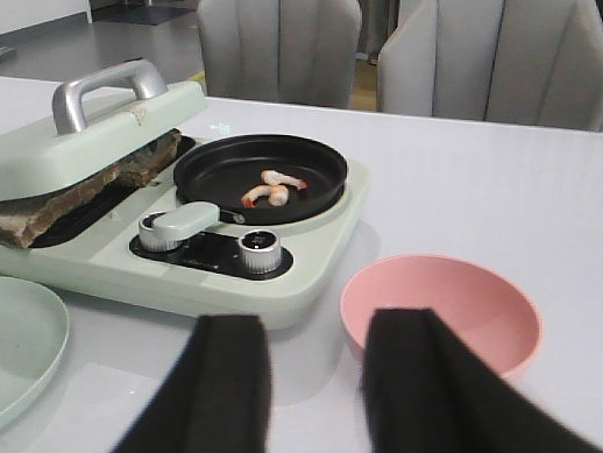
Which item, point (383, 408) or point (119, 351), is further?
point (119, 351)

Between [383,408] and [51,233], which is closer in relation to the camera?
[383,408]

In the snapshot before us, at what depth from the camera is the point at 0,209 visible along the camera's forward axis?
460mm

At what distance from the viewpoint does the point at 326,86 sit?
68.54 inches

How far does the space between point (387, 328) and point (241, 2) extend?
175.0 centimetres

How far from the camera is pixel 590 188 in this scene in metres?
0.675

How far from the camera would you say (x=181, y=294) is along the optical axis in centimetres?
42.3

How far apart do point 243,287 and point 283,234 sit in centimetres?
7.3

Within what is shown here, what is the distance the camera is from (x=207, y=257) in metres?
0.440

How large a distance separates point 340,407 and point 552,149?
1.772ft

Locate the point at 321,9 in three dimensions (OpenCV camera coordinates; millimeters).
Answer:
(60, -642, 1672)

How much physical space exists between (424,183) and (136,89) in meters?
0.348

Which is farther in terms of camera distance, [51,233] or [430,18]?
[430,18]

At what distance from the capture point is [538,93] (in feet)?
3.964

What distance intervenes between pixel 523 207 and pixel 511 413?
1.978 feet

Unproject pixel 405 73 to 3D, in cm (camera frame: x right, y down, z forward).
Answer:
(22.8, -33.4, 124.1)

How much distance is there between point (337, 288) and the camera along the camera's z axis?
0.505 metres

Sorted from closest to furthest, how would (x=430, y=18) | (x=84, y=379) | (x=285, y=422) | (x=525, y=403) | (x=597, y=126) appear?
(x=525, y=403)
(x=285, y=422)
(x=84, y=379)
(x=597, y=126)
(x=430, y=18)

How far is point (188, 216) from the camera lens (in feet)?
1.383

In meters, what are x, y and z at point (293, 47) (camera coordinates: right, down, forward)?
(-0.023, -0.556, 1.752)

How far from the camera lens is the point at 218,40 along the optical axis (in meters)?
1.680

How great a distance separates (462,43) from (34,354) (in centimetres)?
110.7

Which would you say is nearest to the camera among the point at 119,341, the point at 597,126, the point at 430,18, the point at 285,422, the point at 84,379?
the point at 285,422
